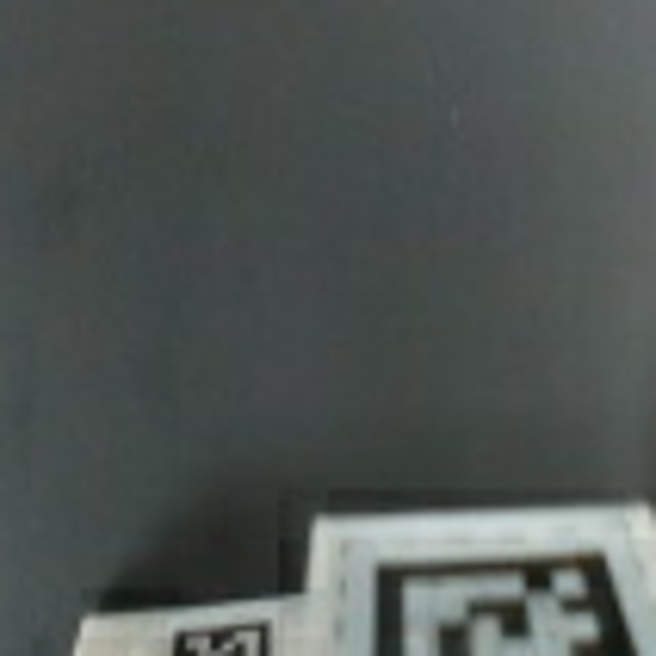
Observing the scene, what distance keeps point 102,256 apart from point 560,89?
10.3cm

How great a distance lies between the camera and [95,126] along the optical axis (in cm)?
21.5

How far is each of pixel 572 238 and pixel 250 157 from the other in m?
0.073

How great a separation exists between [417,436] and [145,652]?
6.4cm

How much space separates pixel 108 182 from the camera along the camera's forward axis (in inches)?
8.49

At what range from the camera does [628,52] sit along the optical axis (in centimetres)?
21.7

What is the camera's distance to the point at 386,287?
0.720 ft

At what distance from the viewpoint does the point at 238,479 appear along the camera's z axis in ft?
0.728

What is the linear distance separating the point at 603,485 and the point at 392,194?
63 mm

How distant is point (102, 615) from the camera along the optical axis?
8.79 inches

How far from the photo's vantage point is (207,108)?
8.46 inches

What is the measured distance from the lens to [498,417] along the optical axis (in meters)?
0.223

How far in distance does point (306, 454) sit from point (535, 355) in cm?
5.4

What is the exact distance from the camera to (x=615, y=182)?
219 millimetres

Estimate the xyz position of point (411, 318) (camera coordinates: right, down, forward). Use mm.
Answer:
(19, -1, 220)

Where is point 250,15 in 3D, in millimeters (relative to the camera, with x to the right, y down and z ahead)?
(-16, -38, 214)

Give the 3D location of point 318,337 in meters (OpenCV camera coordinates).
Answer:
(-0.002, 0.001, 0.220)
